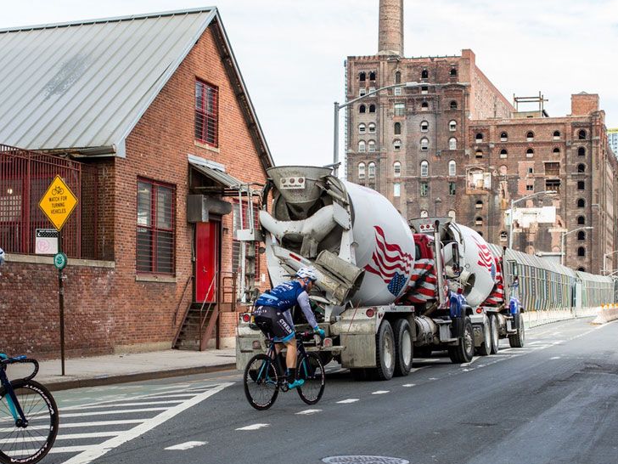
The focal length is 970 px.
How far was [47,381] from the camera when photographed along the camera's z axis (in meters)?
16.6

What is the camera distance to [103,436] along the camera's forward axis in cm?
1048

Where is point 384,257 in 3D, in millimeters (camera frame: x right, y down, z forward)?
(1470, 484, 18721)

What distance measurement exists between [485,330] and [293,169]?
10.8 m

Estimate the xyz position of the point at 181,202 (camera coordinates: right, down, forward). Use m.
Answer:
(-3.50, -0.80, 26.78)

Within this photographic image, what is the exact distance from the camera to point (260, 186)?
1838 centimetres

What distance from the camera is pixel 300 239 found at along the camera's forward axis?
1739 centimetres

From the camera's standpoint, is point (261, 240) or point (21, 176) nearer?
point (261, 240)

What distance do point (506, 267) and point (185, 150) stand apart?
10365 mm

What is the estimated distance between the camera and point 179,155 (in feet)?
87.3

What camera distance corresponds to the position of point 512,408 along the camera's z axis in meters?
13.6

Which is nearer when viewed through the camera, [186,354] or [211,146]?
[186,354]

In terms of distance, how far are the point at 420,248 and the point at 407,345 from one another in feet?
8.90

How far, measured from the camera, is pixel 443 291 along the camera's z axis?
22143mm

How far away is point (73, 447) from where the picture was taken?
32.0ft

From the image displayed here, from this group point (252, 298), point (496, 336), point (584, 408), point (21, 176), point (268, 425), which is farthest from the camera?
point (496, 336)

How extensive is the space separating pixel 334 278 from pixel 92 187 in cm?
889

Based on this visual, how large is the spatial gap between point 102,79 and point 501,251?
1426 cm

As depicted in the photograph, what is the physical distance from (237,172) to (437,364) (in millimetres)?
10056

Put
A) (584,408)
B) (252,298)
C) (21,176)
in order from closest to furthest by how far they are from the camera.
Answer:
1. (584,408)
2. (252,298)
3. (21,176)

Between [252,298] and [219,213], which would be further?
[219,213]

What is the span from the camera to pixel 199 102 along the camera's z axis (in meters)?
28.1

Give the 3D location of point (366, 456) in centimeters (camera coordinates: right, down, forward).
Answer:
(56, 218, 940)
